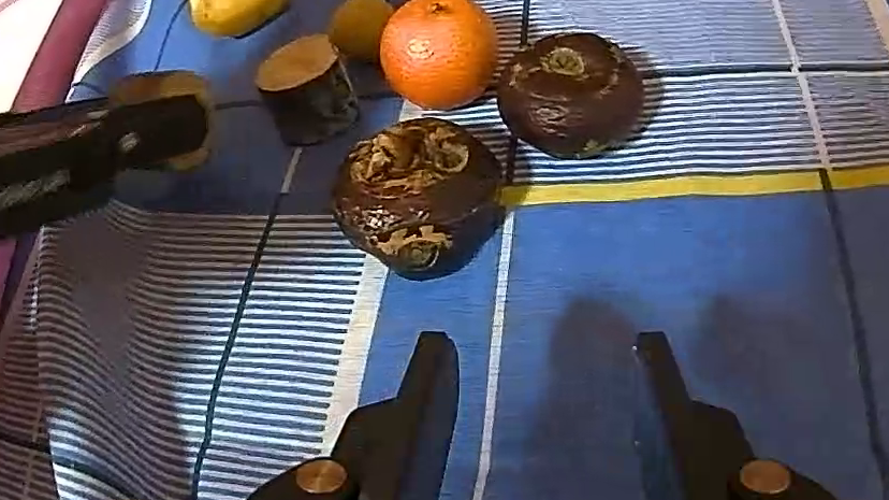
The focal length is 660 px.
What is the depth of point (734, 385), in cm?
14.7
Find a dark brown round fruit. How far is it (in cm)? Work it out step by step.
Pixel: (569, 96)
Edges: (498, 105), (642, 85)
Span in the image = √((642 − 498)² + (105 − 85)²) = 145 px
True span ≈ 4.3 cm
Depth = focal length × true span ÷ span in the image = 660 × 4.3 ÷ 145 = 19.6 cm
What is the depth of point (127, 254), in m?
0.194
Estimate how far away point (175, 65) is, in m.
0.261
